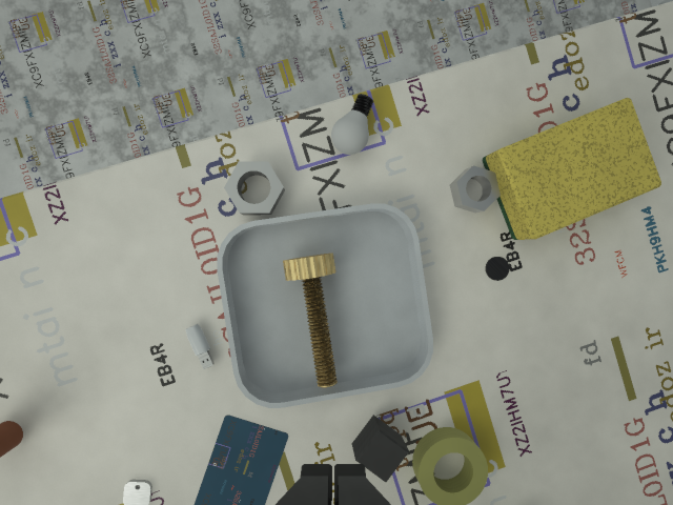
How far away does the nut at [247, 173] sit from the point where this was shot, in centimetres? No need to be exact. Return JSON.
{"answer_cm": 32}
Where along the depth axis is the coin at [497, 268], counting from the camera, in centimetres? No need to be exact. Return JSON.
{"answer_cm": 35}
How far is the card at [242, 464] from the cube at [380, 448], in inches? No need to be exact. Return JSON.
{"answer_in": 4}
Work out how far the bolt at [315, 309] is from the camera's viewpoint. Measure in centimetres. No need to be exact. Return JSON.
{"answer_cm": 31}
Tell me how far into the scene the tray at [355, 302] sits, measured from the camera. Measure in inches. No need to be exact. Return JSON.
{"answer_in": 13}
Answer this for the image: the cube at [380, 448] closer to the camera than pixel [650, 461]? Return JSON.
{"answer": true}
